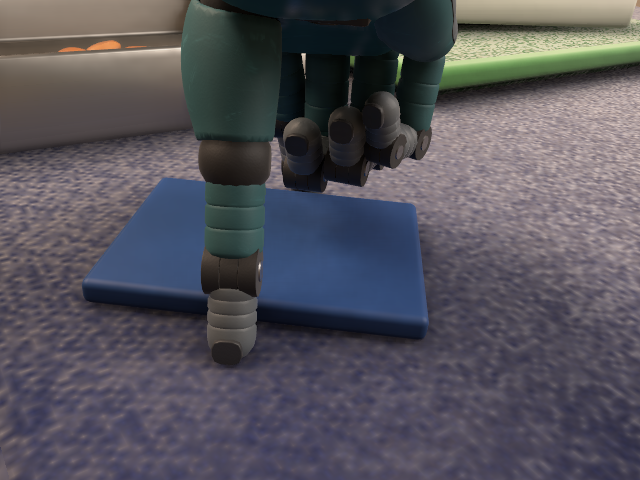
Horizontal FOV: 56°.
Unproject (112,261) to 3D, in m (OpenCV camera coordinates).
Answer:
(-0.075, 0.008, 0.216)

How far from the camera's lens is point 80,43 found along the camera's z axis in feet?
1.665

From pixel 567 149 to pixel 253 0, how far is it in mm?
293

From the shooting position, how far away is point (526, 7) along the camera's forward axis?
2.057ft

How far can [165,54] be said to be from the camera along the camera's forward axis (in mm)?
331

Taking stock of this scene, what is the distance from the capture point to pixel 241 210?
0.178 metres

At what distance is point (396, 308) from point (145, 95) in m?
0.209

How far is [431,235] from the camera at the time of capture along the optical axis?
0.271m

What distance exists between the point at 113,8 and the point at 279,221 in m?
0.375

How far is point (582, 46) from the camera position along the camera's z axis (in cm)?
58.9

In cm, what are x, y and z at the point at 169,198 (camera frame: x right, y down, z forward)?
(-6.6, -1.8, 26.1)

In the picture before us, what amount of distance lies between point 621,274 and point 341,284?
12.6cm

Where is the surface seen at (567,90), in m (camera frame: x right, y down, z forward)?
(0.210, -0.127, 0.510)

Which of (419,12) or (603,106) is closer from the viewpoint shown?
(419,12)

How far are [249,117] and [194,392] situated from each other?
0.082 metres

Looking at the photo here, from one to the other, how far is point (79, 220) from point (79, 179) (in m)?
0.043

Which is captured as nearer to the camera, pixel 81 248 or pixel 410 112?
pixel 410 112

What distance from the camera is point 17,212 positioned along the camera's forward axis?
261 mm

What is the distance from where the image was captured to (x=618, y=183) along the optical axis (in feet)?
1.116

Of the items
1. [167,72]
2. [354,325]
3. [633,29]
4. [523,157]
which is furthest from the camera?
[633,29]

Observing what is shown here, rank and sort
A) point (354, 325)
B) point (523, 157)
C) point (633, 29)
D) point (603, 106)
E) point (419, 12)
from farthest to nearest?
point (633, 29)
point (603, 106)
point (523, 157)
point (354, 325)
point (419, 12)

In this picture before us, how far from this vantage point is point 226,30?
163 mm
